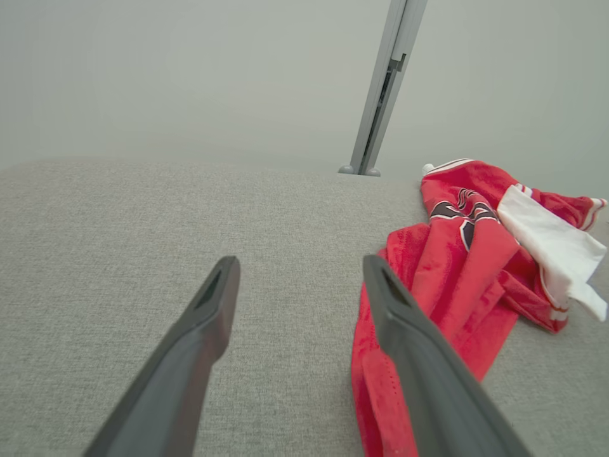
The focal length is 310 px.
> depth from camera for the spot at pixel (373, 30)
A) 0.312 metres B) 0.153 metres C) 0.639 metres D) 1.309 metres
C) 0.639 metres
> In this picture, how far from the camera is the spot at pixel (141, 77)?
A) 0.384 metres B) 1.906 metres C) 1.118 metres D) 0.656 metres
D) 0.656 metres
> Which is further off, the spot at pixel (130, 40) or the spot at pixel (542, 170)?
A) the spot at pixel (130, 40) B) the spot at pixel (542, 170)
B) the spot at pixel (542, 170)
> What's the depth to the spot at pixel (239, 420)?
A) 0.021 metres B) 0.161 metres C) 0.082 metres D) 0.042 metres
B) 0.161 metres
> Estimate the camera's range to the spot at pixel (314, 83).
A) 0.691 metres B) 1.293 metres
A) 0.691 metres
